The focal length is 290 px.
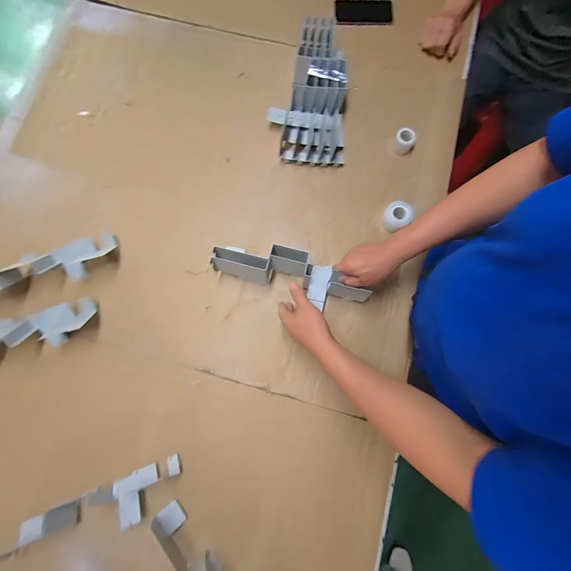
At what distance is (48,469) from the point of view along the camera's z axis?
576mm

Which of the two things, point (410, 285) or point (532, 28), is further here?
point (532, 28)

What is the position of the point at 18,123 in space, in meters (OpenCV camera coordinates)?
(-0.685, -0.415, 0.736)

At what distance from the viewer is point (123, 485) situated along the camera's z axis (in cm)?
55.1

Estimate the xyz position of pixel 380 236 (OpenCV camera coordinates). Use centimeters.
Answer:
(22.2, -11.4, 67.2)

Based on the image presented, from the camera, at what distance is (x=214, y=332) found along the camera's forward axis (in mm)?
626

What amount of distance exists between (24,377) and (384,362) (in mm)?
762

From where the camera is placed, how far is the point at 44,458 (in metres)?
0.581

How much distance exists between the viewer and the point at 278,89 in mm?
832

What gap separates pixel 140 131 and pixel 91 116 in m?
0.121

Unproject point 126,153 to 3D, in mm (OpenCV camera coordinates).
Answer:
(-401, -333, 722)

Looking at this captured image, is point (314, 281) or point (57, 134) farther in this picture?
point (57, 134)

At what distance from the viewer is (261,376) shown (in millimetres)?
606

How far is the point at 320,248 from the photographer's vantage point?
660 millimetres

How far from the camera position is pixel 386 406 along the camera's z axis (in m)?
0.378

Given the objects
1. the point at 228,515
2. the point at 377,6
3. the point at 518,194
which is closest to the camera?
the point at 518,194

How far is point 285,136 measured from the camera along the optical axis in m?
0.689

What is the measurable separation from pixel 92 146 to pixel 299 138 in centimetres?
51.4

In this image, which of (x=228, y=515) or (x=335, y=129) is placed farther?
(x=335, y=129)

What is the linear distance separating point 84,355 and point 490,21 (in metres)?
1.402

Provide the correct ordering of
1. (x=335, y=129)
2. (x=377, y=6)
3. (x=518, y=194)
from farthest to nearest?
(x=377, y=6)
(x=335, y=129)
(x=518, y=194)

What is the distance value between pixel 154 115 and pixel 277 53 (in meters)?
0.371

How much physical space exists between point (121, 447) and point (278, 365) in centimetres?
37.9
